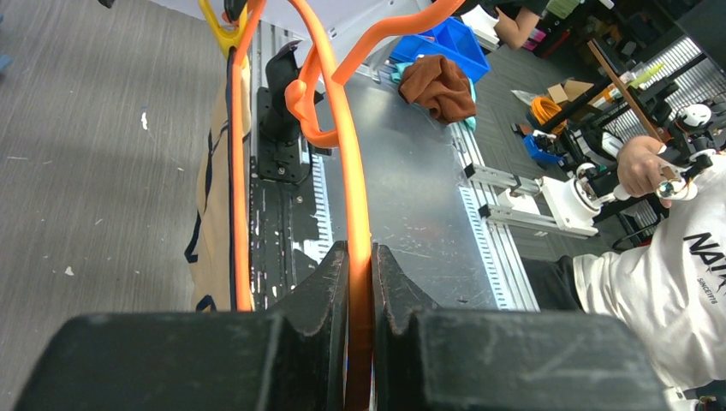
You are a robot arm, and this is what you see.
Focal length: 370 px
What is the true 3D distance from the scuffed grey metal plate @ 412,163 to the brown cloth @ 434,87 (inches)? Round it. Tell me briefly. They're about 8 inches apart.
How much length does the brown cloth @ 434,87 have (inches)? Round it. Tell me briefly. My estimate is 8 inches.
Planning a pinch grasp on the brown cloth @ 434,87: how wide is it (inches)? Round it. Tell me briefly. Roughly 5 inches.
